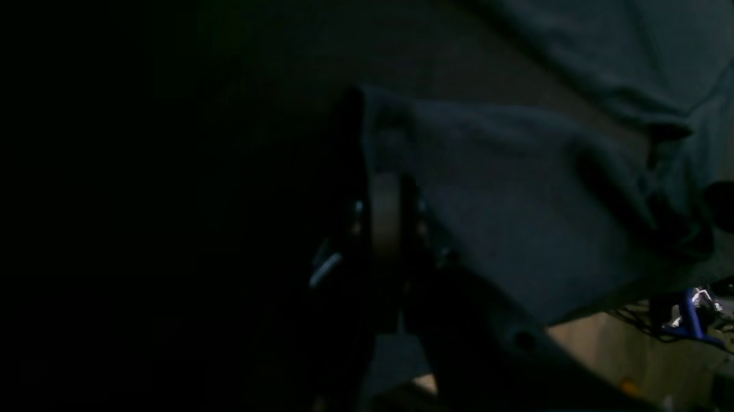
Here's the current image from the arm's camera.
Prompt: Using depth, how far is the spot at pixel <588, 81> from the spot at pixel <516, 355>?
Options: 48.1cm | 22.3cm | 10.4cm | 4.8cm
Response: 22.3cm

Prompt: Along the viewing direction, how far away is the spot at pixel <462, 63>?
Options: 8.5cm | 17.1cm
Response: 17.1cm

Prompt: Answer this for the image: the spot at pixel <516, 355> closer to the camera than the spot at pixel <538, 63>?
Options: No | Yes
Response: Yes

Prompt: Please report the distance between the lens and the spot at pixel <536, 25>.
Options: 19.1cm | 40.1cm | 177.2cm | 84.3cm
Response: 19.1cm

